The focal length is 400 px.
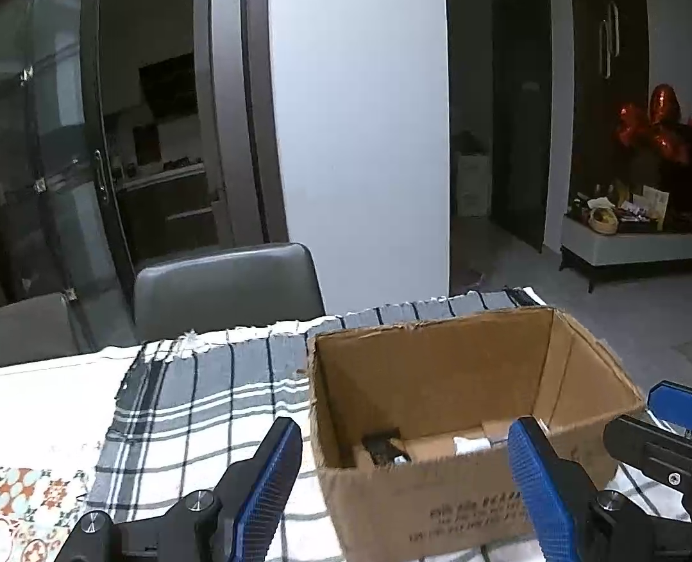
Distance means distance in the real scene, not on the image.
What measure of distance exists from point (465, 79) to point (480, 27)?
1.782 ft

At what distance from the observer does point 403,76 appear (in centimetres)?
119.7

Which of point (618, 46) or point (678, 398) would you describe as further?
point (618, 46)

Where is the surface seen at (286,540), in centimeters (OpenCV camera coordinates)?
(-6.3, 23.2, 30.1)

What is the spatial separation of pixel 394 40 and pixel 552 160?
174.3 centimetres

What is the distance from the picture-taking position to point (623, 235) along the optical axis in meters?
1.90

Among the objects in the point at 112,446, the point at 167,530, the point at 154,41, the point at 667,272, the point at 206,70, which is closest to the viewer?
the point at 167,530

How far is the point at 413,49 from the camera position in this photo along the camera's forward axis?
115.7cm

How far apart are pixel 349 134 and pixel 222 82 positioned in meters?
0.55

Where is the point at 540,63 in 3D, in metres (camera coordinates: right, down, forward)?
(1.291, -1.591, 2.233)

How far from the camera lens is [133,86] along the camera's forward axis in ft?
9.35

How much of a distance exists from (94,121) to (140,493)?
1.42m

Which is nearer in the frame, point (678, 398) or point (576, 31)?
point (678, 398)

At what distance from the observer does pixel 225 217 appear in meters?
1.61

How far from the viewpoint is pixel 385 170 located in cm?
133.6

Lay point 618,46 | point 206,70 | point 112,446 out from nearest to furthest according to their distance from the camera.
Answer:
point 112,446, point 206,70, point 618,46

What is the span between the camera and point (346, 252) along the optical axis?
1453mm

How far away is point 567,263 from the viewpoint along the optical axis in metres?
2.35

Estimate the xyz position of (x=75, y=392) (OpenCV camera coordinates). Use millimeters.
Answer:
(-472, 170, 542)

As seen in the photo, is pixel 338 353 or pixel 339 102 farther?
pixel 339 102

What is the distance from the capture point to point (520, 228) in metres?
2.98

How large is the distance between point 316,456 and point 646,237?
2.55 metres

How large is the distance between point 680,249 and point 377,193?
2228mm
